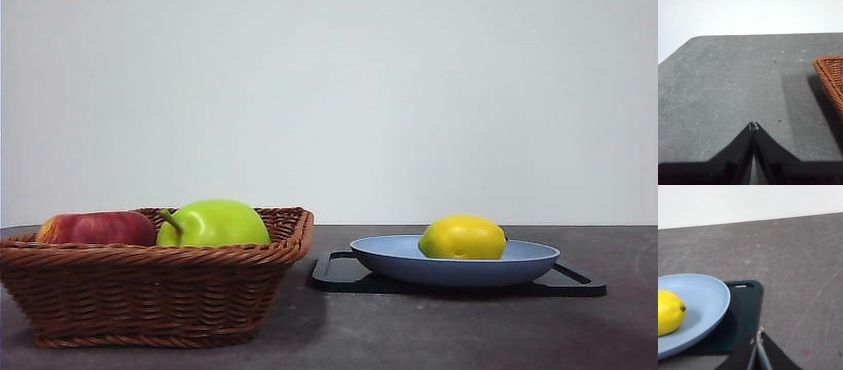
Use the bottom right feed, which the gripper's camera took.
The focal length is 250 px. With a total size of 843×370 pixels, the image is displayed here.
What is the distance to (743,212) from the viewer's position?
751 mm

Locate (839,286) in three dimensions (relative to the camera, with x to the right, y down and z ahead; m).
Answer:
(0.139, 0.015, 0.390)

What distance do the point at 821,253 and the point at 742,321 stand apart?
0.816 ft

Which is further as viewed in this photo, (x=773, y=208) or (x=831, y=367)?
(x=773, y=208)

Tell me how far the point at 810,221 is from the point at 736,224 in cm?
21.0

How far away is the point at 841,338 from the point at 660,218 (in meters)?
0.67

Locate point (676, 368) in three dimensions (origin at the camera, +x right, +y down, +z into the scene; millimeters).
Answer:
(-85, 105, 290)

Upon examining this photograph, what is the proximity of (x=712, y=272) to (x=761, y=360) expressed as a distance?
0.40 meters

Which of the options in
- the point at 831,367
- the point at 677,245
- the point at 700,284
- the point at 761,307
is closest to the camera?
the point at 831,367

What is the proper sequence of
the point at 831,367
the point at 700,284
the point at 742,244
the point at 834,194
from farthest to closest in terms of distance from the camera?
the point at 834,194 > the point at 742,244 > the point at 700,284 > the point at 831,367

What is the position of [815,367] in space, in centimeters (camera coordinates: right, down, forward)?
(6.9, 9.6, 26.4)

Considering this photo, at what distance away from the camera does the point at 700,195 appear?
74.0cm

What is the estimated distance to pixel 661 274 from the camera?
1.695 ft

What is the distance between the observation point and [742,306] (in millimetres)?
375

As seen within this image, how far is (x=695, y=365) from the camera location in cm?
29.0

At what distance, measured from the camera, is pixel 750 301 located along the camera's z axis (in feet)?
1.25

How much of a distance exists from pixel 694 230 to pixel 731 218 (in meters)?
0.12

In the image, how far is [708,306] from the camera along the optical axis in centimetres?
37.1

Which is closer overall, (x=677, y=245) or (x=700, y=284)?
(x=700, y=284)

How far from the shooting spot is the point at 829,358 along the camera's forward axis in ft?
0.89

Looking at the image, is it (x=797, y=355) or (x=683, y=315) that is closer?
(x=797, y=355)

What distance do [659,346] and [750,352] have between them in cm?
24.4

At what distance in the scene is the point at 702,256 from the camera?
1.868 feet
